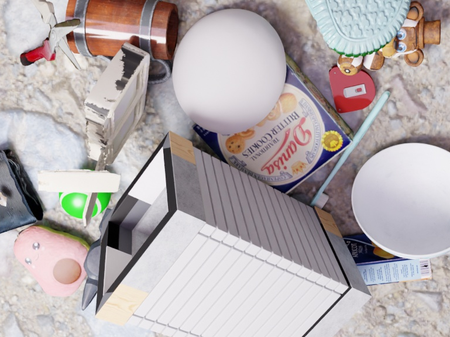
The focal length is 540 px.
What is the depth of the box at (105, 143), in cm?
60.1
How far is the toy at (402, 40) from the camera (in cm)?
60.8
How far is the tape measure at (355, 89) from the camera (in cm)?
65.1
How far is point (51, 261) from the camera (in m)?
0.725
